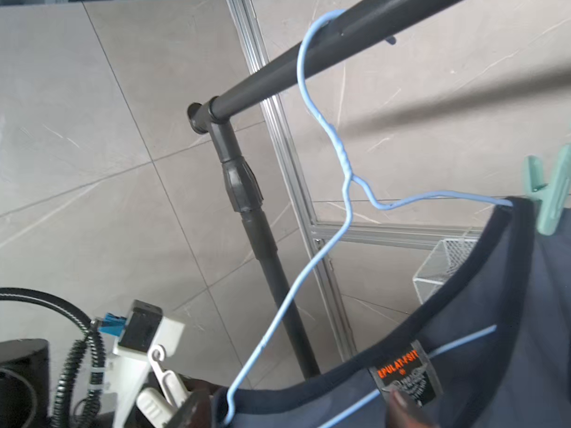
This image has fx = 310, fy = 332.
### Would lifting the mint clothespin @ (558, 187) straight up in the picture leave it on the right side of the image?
yes

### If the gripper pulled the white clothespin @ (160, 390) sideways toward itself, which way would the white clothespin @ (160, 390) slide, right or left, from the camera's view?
right

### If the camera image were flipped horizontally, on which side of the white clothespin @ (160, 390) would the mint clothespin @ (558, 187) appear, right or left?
left

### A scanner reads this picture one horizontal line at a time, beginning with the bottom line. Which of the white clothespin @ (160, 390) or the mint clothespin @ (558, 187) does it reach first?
the white clothespin

